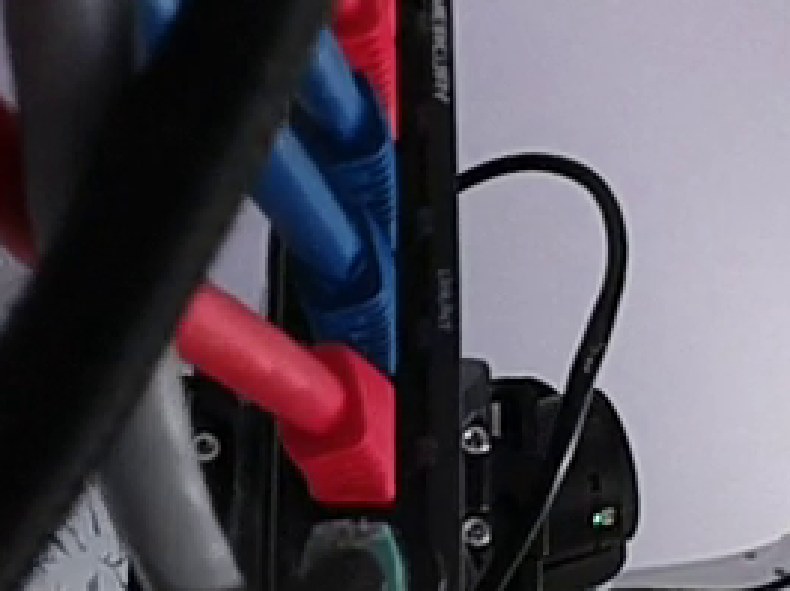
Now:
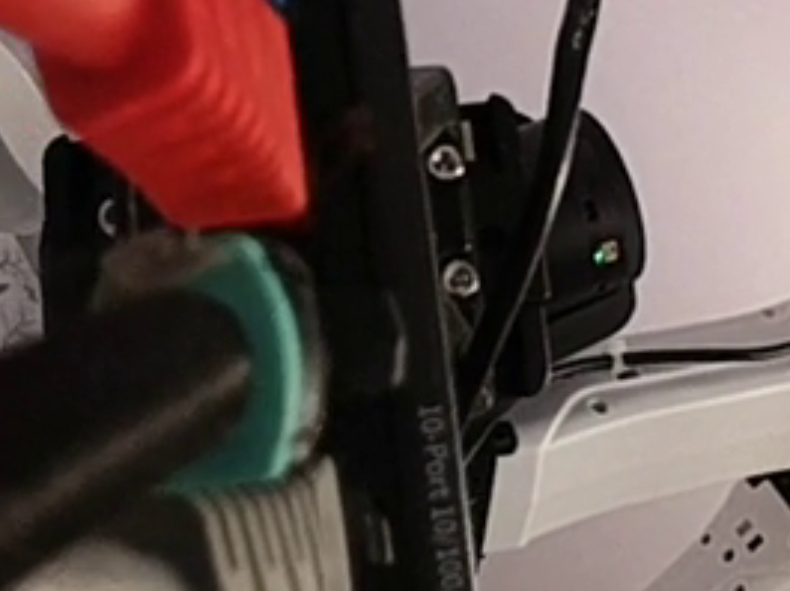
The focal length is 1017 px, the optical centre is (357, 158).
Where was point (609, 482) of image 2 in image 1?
out of view
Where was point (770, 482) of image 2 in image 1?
out of view
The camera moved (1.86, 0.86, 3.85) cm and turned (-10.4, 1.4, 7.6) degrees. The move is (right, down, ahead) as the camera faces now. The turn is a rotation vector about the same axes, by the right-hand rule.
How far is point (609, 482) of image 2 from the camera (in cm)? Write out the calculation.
Same point in image 1: out of view, so can't triangulate
Depth ≈ 33.6 cm
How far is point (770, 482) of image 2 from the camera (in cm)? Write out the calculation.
Same point in image 1: out of view, so can't triangulate
Depth ≈ 41.6 cm
